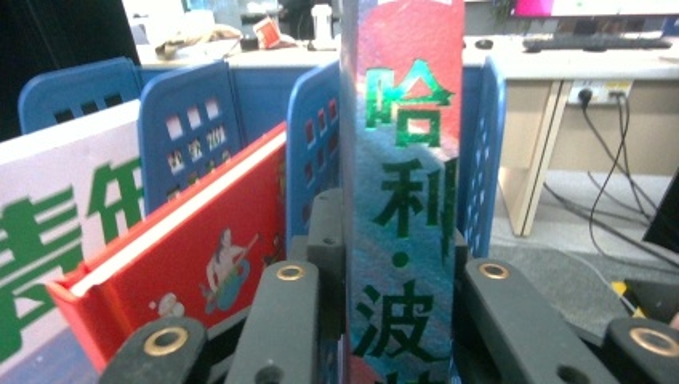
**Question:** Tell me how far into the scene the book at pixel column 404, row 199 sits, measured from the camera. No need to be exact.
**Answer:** 6 cm

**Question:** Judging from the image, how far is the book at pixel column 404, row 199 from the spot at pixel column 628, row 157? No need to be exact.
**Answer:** 156 cm

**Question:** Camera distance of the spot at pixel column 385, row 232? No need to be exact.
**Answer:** 6 cm

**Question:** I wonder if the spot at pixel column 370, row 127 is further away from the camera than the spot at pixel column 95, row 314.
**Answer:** no

